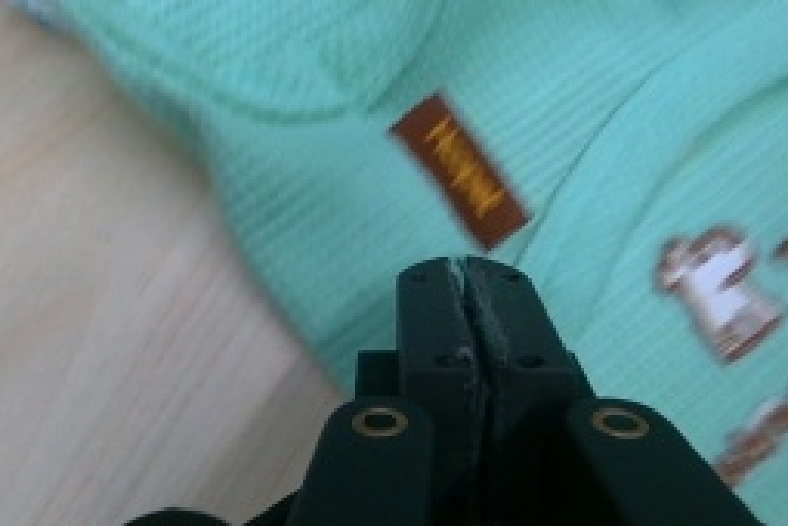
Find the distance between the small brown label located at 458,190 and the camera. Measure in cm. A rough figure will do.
Depth: 10 cm.
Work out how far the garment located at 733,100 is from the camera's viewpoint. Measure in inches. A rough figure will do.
I'd say 5 in.
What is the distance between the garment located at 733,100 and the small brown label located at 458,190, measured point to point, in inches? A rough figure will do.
About 2 in apart.
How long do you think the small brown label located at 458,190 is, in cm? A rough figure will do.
3 cm end to end.
